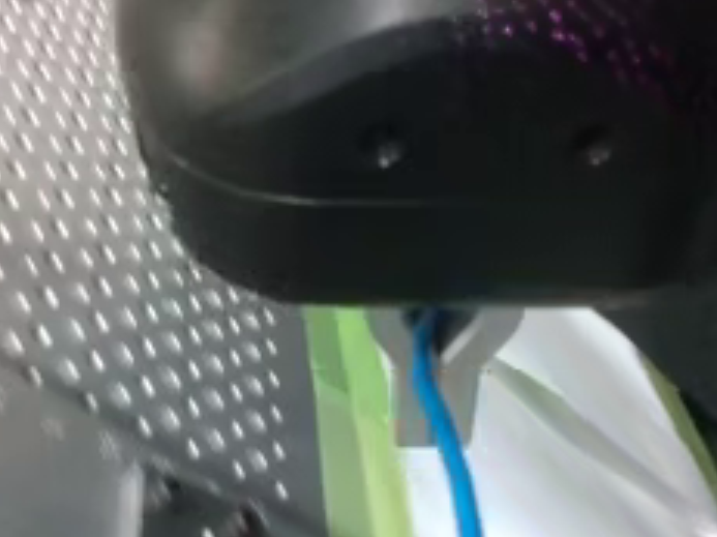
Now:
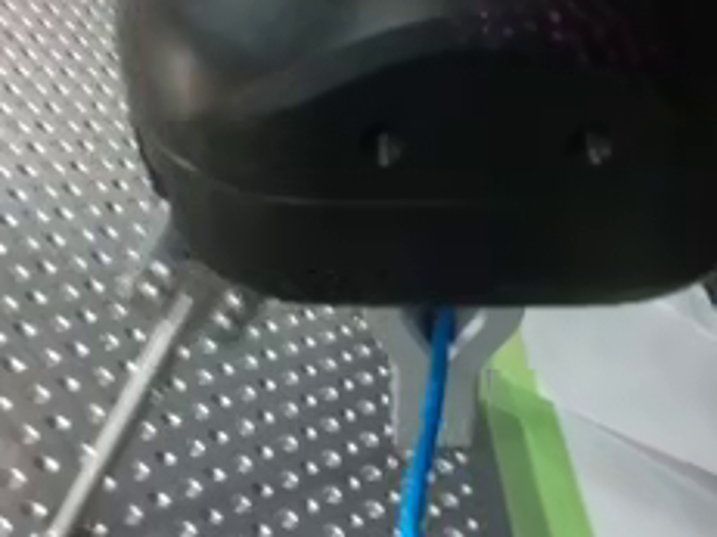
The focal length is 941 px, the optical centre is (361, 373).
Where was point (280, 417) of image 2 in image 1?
[83, 203]
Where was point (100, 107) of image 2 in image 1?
out of view
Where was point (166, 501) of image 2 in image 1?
out of view
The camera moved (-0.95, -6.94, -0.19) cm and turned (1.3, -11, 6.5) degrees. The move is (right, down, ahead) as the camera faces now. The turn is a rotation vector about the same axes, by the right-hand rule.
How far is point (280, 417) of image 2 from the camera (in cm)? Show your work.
Match in image 1: (83, 203)
Lens distortion: small
Without the rotation = (83, 203) rotated by (-1.3, 11, -6.5) degrees = (256, 252)
Shift in y = 252 - 417 = -165 px
Pixels from centre = 252 - 373 = -121 px
Depth = (focal length × move down - pixels from centre × move ahead) / shift = (941 × (-6.94) - (-121) × (-0.19)) / (-165) = (-6530.54 - 22.99) / (-165) = -6553.53 / (-165) = 39.7 cm
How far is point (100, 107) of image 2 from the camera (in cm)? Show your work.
Match in image 1: out of view, so can't triangulate
Depth by eye ≈ 49.3 cm
